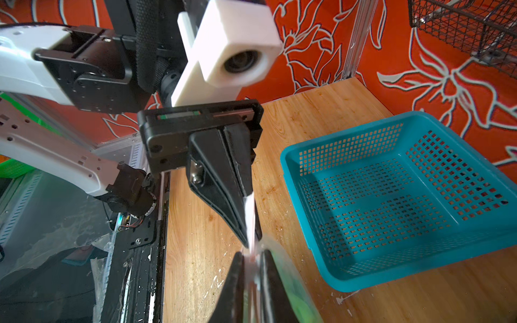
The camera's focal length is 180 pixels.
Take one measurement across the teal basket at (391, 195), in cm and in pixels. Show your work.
True size ~ 28.1 cm
Opposite edges: (382, 119), (425, 270)
Size in the image = sqrt((425 - 382)**2 + (270 - 119)**2) = 157 px
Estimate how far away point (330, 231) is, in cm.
40.2
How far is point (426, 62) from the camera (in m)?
0.443
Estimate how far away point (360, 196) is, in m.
0.434
